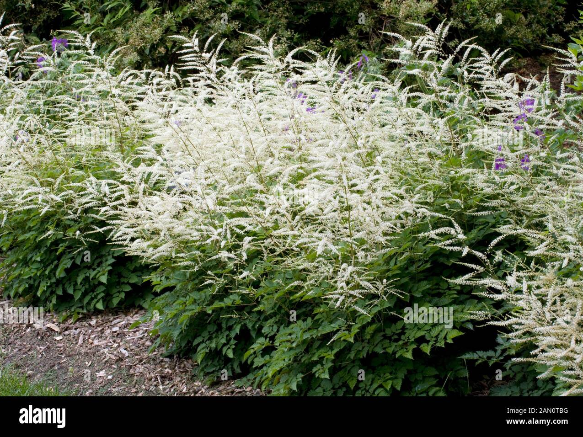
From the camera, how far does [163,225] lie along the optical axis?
4.28 metres

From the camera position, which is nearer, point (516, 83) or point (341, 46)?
point (516, 83)

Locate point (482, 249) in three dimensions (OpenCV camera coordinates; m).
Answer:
(1.22, 0.20, 4.04)

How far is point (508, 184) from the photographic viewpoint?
400 centimetres

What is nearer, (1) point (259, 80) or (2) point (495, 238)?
(2) point (495, 238)

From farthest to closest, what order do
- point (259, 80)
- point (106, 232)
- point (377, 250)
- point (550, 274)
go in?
point (259, 80)
point (106, 232)
point (377, 250)
point (550, 274)

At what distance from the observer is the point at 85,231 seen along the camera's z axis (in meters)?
5.53

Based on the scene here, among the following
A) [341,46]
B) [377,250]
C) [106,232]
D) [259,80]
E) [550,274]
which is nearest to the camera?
[550,274]

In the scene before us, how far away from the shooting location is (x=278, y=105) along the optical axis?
4.88 m

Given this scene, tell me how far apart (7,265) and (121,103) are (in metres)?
1.87

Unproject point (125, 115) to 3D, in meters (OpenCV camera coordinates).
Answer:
(-1.62, -1.01, 6.22)

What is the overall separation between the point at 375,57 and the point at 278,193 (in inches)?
166

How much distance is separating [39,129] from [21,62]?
438cm

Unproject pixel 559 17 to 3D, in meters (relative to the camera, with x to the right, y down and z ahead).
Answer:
(3.99, -3.00, 9.43)

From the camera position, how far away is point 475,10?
28.6 ft

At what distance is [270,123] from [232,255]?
126 centimetres

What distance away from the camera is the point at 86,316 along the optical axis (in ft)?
18.5

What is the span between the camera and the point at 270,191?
174 inches

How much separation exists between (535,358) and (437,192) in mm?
1364

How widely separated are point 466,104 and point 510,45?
5028mm

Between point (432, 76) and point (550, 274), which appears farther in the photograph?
point (432, 76)

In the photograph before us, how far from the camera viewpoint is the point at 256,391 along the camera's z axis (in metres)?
4.34

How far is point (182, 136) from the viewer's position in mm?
4979
